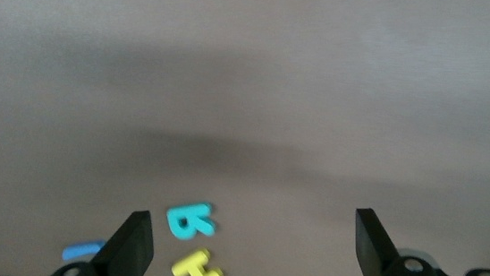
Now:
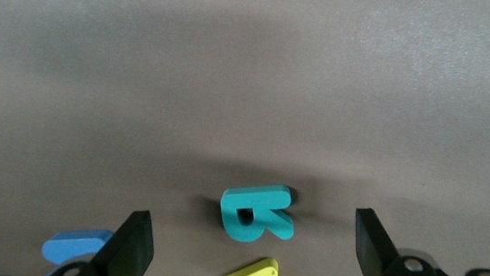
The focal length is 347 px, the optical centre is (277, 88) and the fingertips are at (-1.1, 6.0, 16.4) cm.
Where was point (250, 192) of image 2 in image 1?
[184, 208]
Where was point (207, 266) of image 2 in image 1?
[164, 256]
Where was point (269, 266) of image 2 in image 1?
[202, 253]
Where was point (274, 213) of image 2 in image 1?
[200, 220]
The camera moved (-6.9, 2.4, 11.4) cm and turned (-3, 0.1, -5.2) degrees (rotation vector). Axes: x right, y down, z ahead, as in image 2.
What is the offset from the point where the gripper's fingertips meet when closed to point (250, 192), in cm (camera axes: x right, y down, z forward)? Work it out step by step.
Match in image 1: (184, 208)
Lens distortion: small
Corrected for the turn = (184, 208) rotated by (3, -0.1, 5.2) degrees = (175, 179)
Shift in x = 175 - 250 = -75 px
Pixels from centre = 175 - 277 = -102 px
Depth = (focal length * move right - pixels from centre * move ahead) / shift = (347 * (-6.9) - (-102) * 11.4) / (-75) = (-2394.3 - (-1162.8)) / (-75) = -1231.5 / (-75) = 16.4 cm
Right of the camera = (x - centre x) * depth / focal length = (250 - 277) * 16.4 / 347 = -1.3 cm
Down from the camera = (y - centre y) * depth / focal length = (192 - 88) * 16.4 / 347 = 4.9 cm
Offset = (right, down, depth) - fingertips = (-1.3, 4.9, 16.4) - (-1.1, 6.0, 16.4) = (-0.2, -1.1, 0.0) cm
Is that point where the fingertips would close? maybe
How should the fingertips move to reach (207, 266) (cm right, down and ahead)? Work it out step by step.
Match in image 1: (164, 256)
Lens distortion: small
Corrected for the turn = (164, 256) rotated by (3, -0.1, 5.2) degrees = (152, 224)
Shift in x = 152 - 207 = -55 px
Pixels from centre = 152 - 277 = -125 px
Depth = (focal length * move right - pixels from centre * move ahead) / shift = (347 * (-6.9) - (-125) * 11.4) / (-55) = (-2394.3 - (-1425)) / (-55) = -969.3 / (-55) = 17.6 cm
Right of the camera = (x - centre x) * depth / focal length = (207 - 277) * 17.6 / 347 = -3.6 cm
Down from the camera = (y - centre y) * depth / focal length = (266 - 88) * 17.6 / 347 = 9.0 cm
Offset = (right, down, depth) - fingertips = (-3.6, 9.0, 17.6) - (-1.1, 6.0, 16.4) = (-2.5, 3.0, 1.2) cm
Is that point where the fingertips would close? no
